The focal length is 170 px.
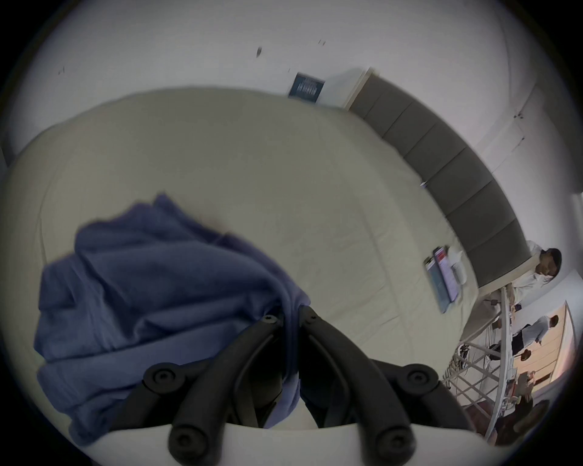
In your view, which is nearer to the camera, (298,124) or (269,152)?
(269,152)

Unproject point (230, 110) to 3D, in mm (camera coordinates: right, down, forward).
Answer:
(-157, -316, 353)

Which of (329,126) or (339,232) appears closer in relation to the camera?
(339,232)

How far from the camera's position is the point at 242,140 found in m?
0.30

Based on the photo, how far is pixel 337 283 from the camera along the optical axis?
0.742 feet

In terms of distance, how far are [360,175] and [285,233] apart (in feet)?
0.85

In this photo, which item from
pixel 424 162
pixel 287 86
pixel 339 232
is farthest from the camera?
pixel 287 86

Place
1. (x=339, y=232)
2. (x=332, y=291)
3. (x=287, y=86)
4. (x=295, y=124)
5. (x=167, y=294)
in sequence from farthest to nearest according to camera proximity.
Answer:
(x=287, y=86)
(x=295, y=124)
(x=339, y=232)
(x=332, y=291)
(x=167, y=294)

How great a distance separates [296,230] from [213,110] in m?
0.38

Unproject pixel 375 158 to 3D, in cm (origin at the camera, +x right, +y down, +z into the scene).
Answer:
(25.2, -22.7, 45.2)

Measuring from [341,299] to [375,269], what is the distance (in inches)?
3.48

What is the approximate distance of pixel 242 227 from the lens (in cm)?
21.8

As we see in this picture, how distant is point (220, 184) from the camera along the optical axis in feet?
0.78

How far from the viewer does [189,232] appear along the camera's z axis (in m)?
0.18

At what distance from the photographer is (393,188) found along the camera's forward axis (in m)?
0.41

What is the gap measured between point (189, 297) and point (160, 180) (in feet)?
0.60

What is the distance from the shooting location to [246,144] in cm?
30.0

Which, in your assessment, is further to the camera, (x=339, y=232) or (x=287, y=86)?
(x=287, y=86)

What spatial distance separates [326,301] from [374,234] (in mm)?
165

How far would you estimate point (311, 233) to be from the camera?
25.1 cm

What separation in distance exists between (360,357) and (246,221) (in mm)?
203

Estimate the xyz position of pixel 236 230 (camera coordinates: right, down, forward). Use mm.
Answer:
(-70, -4, 213)

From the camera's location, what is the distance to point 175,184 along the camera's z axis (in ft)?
0.70
